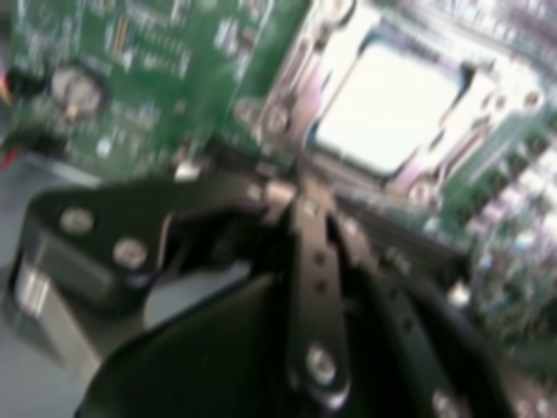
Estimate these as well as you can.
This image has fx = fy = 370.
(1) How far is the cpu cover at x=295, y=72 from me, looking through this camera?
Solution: That's 13.5 cm.
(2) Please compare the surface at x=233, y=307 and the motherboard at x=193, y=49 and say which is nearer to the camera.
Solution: the surface at x=233, y=307
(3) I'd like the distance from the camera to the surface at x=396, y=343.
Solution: About 7.7 cm.
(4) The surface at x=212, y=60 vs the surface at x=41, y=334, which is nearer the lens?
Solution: The surface at x=41, y=334 is closer.
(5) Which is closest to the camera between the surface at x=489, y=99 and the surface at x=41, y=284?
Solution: That would be the surface at x=41, y=284.
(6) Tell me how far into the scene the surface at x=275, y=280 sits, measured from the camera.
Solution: Roughly 9.0 cm.
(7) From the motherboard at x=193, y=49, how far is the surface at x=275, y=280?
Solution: Somewhere around 9.8 cm.
